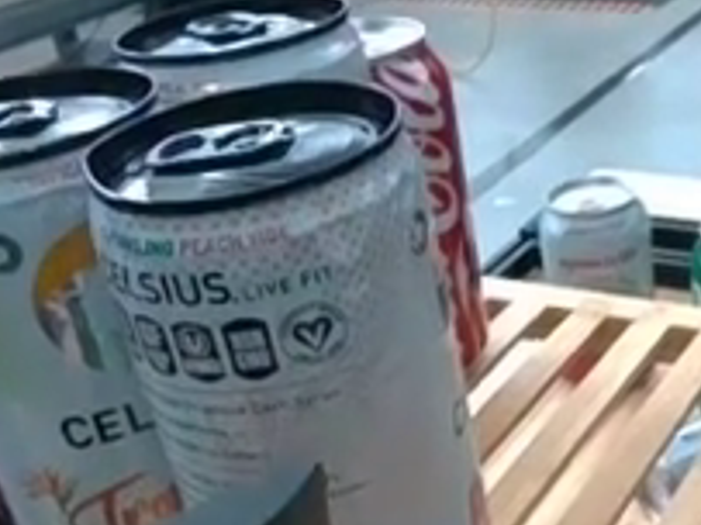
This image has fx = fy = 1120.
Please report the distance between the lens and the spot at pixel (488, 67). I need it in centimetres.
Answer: 396.6cm
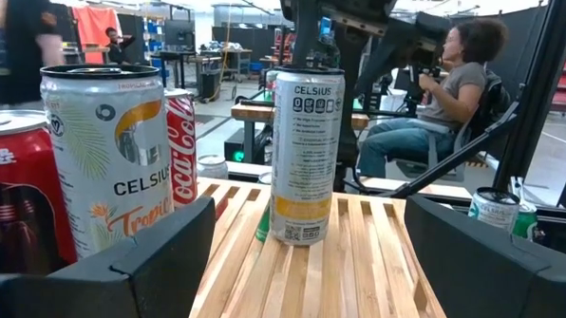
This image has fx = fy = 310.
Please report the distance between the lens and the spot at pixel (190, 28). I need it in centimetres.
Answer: 500.8cm
